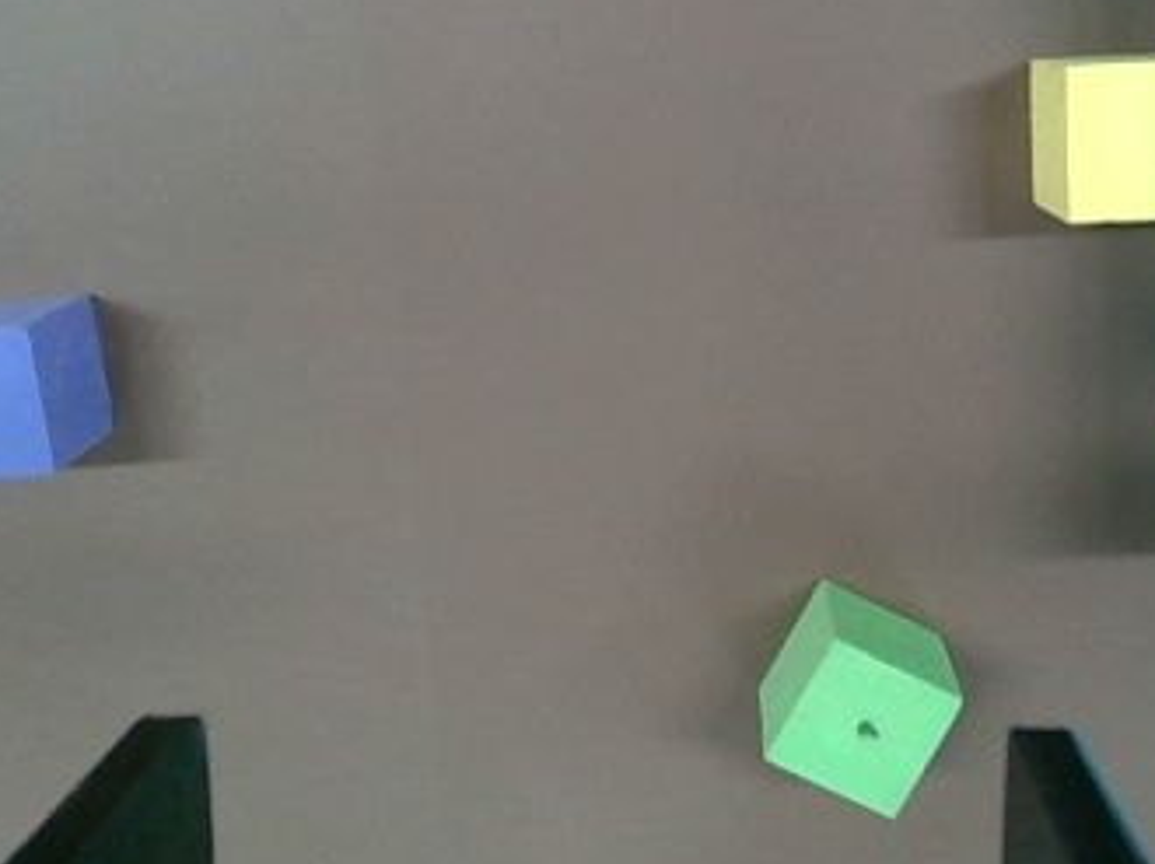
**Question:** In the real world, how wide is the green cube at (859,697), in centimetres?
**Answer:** Something like 8.0 cm.

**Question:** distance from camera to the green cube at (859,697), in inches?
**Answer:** Somewhere near 21.3 in.

